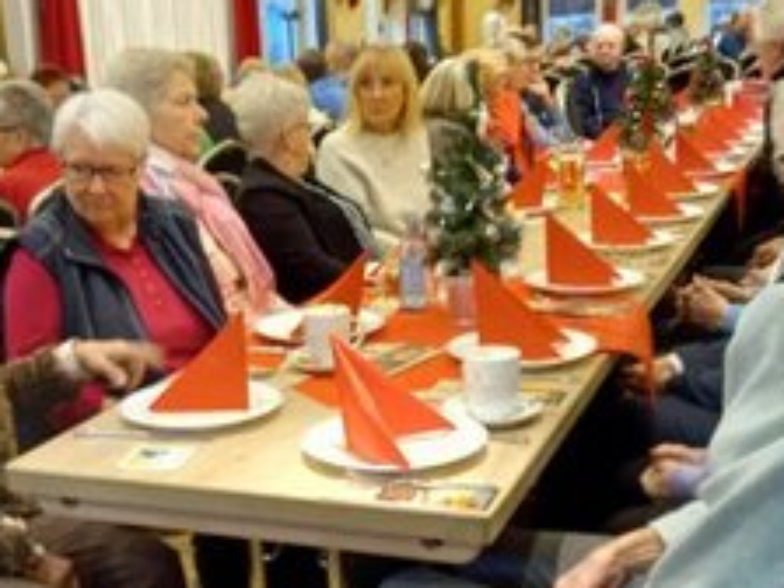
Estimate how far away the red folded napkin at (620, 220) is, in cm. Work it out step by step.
Edges: (588, 187), (649, 240)
Actual span ~ 18.8 cm
Apparent span = sqrt((649 - 588)**2 + (240 - 187)**2) = 81 px
Focal length ~ 1210 px
Depth = focal length * actual span / apparent span = 1210 * 18.8 / 81 = 280.8 cm
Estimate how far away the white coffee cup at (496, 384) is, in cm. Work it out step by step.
Edges: (491, 344), (491, 426)
Actual span ~ 11.0 cm
Apparent span = 426 - 344 = 82 px
Depth = focal length * actual span / apparent span = 1210 * 11.0 / 82 = 162.3 cm
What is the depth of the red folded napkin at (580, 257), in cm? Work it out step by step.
Edges: (544, 216), (616, 278)
Actual span ~ 18.5 cm
Apparent span = sqrt((616 - 544)**2 + (278 - 216)**2) = 95 px
Depth = focal length * actual span / apparent span = 1210 * 18.5 / 95 = 235.6 cm
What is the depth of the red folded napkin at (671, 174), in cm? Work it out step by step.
Edges: (648, 147), (692, 194)
Actual span ~ 18.9 cm
Apparent span = sqrt((692 - 648)**2 + (194 - 147)**2) = 64 px
Depth = focal length * actual span / apparent span = 1210 * 18.9 / 64 = 357.3 cm
